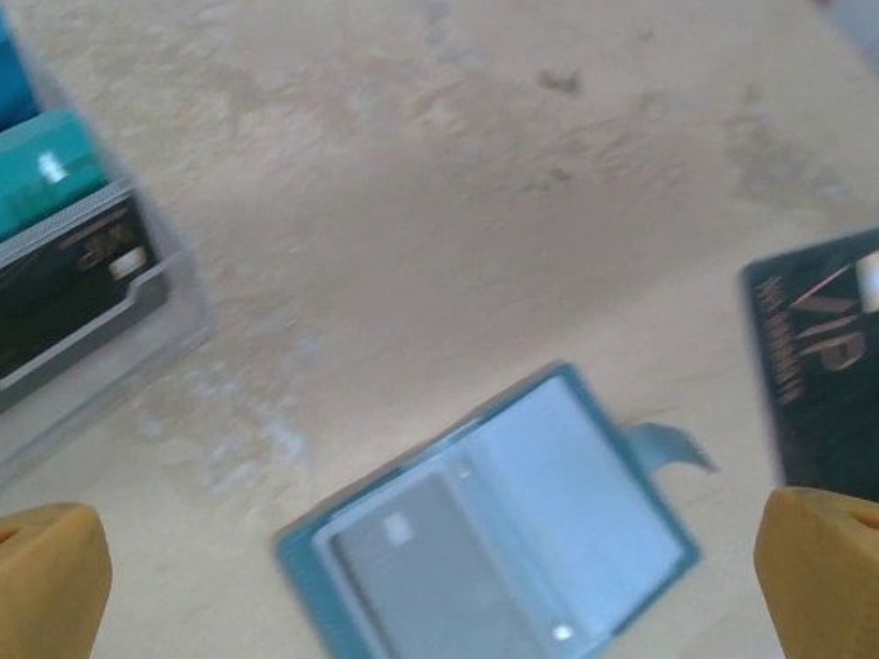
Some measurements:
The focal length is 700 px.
**What's the spacing between the jaw tips and the dark card at pixel 872,357 (millimetres)?**
approx 95 mm

